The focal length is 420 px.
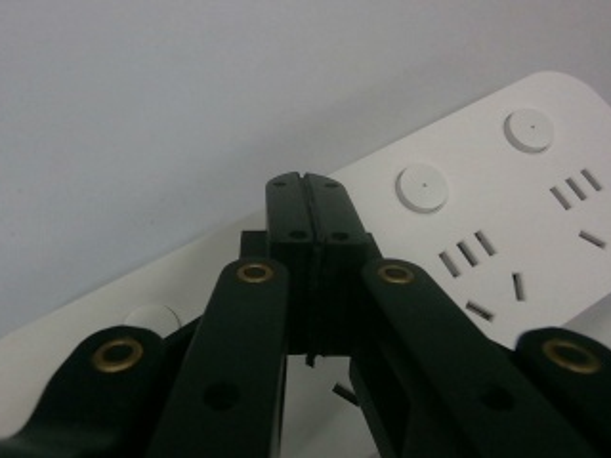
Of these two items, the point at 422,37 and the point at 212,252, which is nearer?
the point at 212,252

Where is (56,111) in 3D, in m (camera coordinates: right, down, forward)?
(-0.095, -0.045, 0.150)

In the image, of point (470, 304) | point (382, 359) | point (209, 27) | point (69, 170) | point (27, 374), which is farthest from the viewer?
point (209, 27)

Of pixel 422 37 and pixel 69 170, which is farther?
pixel 422 37

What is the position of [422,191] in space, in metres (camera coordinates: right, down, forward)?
(0.033, -0.011, 0.120)

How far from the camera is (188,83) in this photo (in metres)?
0.161

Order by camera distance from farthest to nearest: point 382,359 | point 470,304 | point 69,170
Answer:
point 69,170
point 470,304
point 382,359

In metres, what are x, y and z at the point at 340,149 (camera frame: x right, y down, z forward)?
(0.013, -0.030, 0.159)

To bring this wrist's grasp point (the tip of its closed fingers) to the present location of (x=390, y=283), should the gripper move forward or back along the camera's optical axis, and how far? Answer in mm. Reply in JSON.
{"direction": "back", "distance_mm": 37}

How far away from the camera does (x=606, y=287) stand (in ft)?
0.393

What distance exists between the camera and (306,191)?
0.334 feet

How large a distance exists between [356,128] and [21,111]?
128 mm

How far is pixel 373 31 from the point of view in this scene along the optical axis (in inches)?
7.14

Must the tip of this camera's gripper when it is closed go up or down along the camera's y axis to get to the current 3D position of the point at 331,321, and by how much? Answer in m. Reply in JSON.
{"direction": "down", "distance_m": 0.017}

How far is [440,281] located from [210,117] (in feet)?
0.334

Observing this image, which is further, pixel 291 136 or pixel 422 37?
pixel 422 37

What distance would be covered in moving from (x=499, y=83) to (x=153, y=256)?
0.511ft

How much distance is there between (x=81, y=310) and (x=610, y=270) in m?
0.142

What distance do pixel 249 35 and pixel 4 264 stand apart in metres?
0.128

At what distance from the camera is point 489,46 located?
0.609 feet

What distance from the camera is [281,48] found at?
0.172 metres

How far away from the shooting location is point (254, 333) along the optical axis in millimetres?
61

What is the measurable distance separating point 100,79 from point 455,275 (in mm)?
147

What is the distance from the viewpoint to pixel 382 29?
0.182m

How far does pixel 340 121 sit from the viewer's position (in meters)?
0.164

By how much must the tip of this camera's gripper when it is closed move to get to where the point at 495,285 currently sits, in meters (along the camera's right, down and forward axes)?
(0.050, 0.013, 0.004)

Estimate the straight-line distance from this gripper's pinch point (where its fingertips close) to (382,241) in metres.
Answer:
0.020
